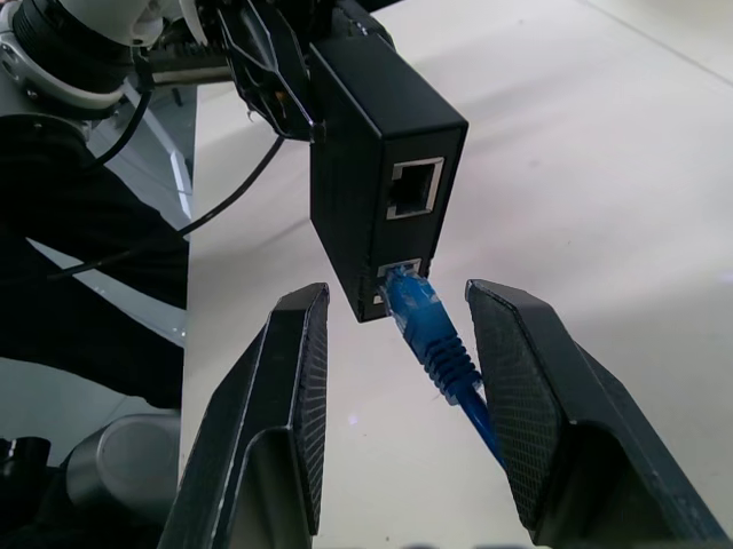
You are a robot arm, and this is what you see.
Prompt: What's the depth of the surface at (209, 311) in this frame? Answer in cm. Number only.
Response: 29.8

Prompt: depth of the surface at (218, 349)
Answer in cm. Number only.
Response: 27.6

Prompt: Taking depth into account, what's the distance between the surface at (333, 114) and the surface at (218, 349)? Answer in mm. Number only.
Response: 208

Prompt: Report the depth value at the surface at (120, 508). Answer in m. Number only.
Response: 0.336

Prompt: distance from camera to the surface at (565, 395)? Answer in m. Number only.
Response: 0.062

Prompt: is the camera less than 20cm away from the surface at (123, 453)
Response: nope

